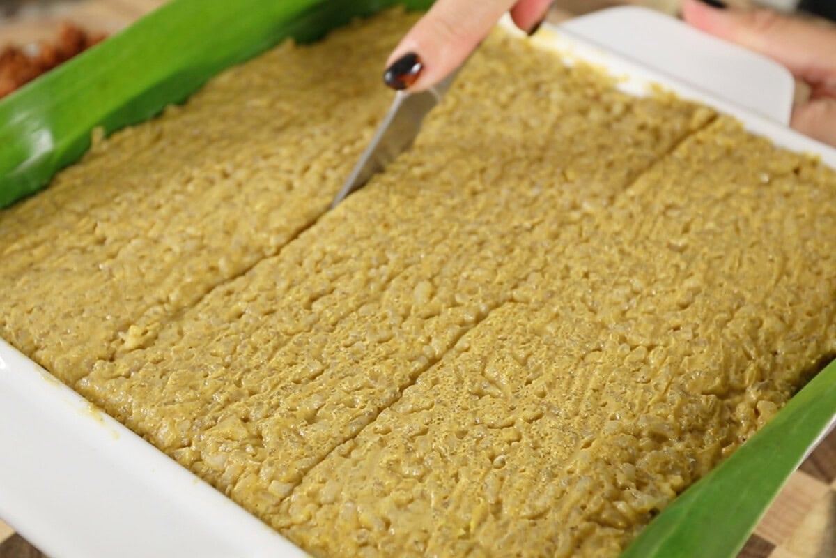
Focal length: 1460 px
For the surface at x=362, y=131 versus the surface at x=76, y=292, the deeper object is the surface at x=362, y=131.
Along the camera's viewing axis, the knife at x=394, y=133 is 49.8 centimeters out.
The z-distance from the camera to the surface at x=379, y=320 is 44.2 centimeters.
